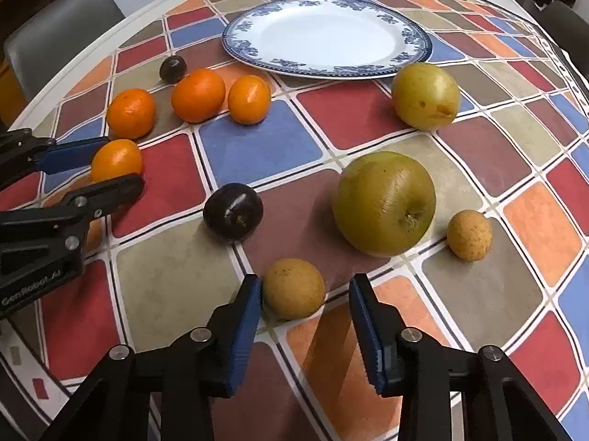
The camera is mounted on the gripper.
Question: For a two-finger grasp, how wide is the dark plum (cm)? Reply in plain English.
Answer: Measured across, the dark plum comes to 2.8 cm.

Question: need width of the small brown fruit
Use cm. Reply in plain English.
Answer: For the small brown fruit, the width is 2.7 cm.

